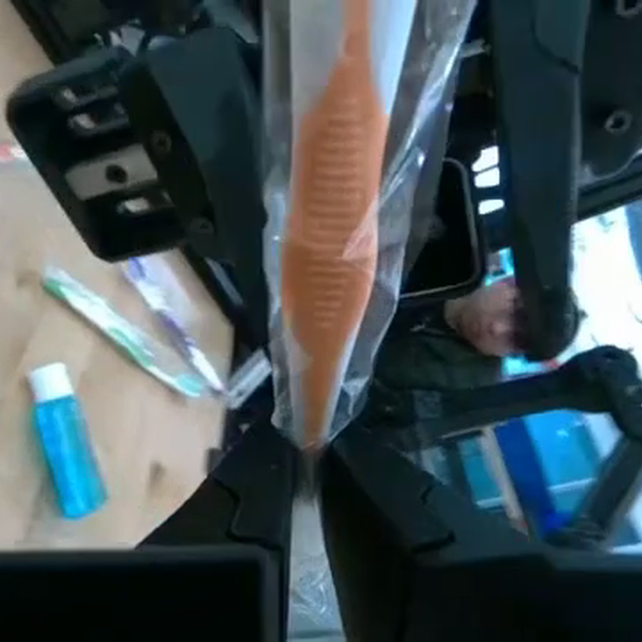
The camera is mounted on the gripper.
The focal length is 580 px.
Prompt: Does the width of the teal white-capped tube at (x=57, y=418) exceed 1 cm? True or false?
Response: true

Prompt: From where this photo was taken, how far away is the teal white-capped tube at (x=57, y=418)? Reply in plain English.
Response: From the lens, the teal white-capped tube at (x=57, y=418) is about 34.0 cm away.

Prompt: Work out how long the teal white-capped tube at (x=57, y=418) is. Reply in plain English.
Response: The estimated length of the teal white-capped tube at (x=57, y=418) is 9.2 cm.

